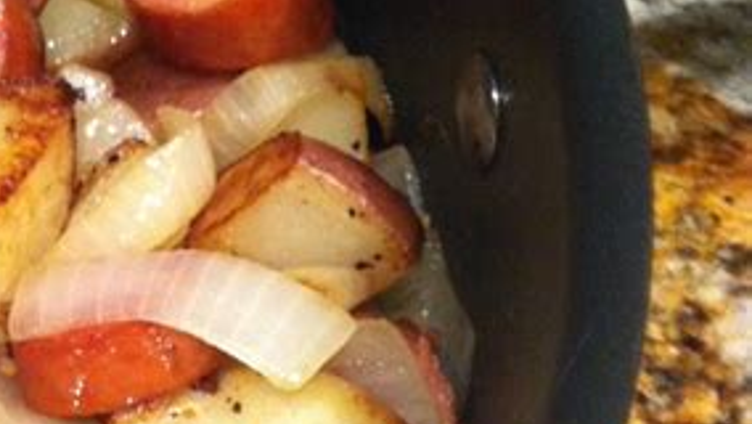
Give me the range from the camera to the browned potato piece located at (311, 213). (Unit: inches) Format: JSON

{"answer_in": 17.4}

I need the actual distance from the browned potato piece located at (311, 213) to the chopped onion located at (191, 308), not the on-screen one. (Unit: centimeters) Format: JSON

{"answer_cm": 2.5}

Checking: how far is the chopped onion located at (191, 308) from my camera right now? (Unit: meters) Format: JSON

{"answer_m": 0.427}

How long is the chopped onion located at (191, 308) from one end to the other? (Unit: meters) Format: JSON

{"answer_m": 0.045}

